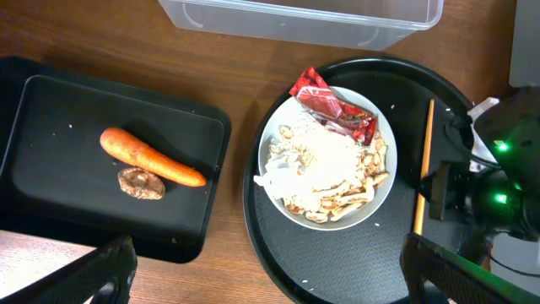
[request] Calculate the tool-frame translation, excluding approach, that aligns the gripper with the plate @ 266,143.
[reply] The in-plane displacement from the gripper axis to the plate @ 266,143 amounts to 0.6 cm left and 7.1 cm down.
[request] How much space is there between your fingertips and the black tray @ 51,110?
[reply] From the end effector fingertips to the black tray @ 51,110 it is 37.5 cm.
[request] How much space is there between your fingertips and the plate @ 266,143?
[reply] From the end effector fingertips to the plate @ 266,143 it is 26.1 cm.
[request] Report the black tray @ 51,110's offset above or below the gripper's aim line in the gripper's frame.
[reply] The gripper's vertical error to the black tray @ 51,110, expressed in its own frame, is 2.9 cm down.
